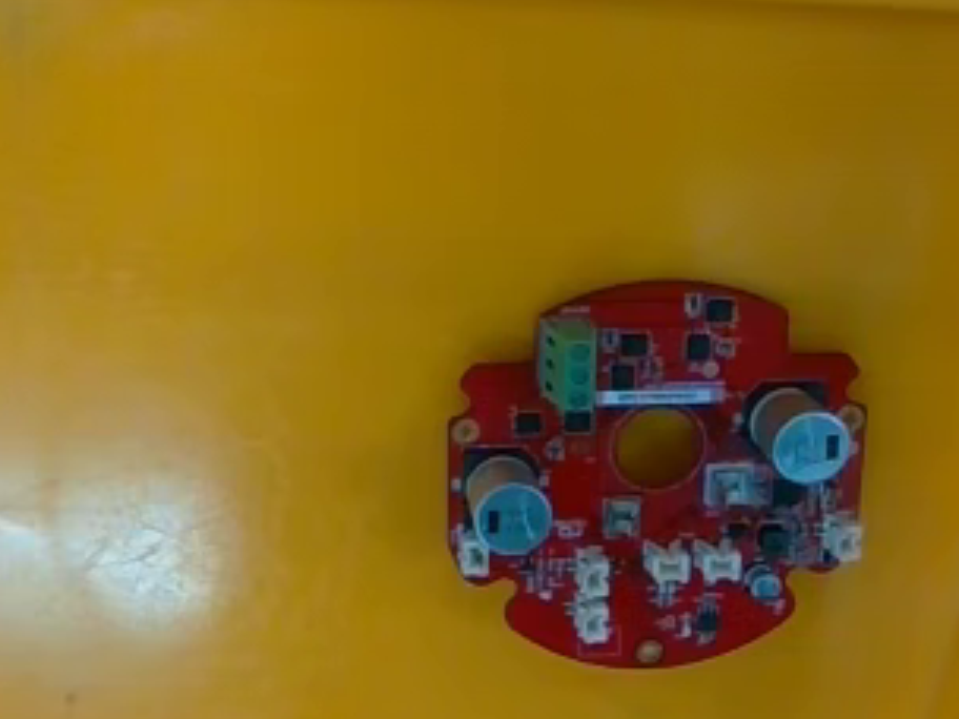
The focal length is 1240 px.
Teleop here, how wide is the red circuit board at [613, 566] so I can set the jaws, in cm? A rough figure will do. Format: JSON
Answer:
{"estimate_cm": 9}
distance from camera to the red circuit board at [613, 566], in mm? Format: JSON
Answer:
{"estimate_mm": 271}
